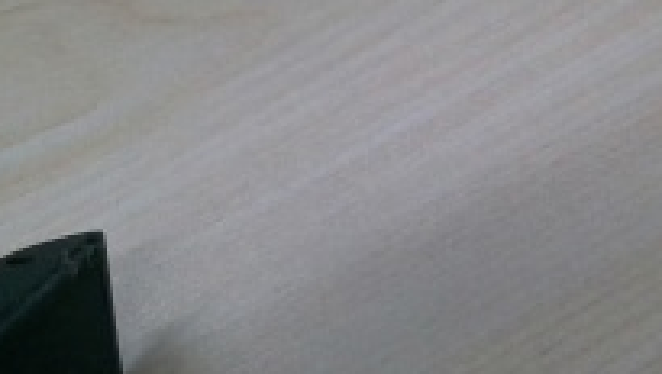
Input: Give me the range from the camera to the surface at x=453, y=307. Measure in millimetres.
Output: 105 mm
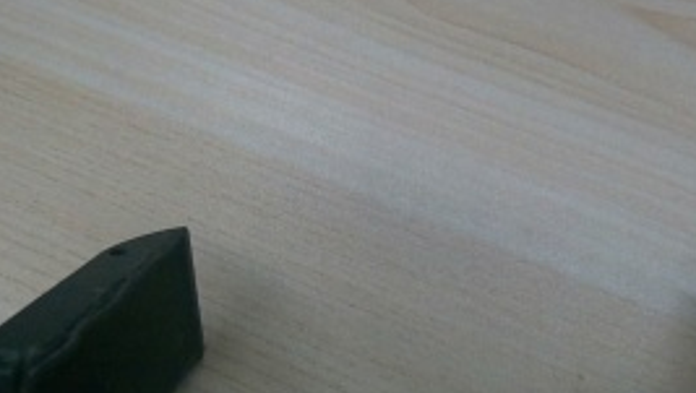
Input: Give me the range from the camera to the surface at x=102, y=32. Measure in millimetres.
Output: 141 mm
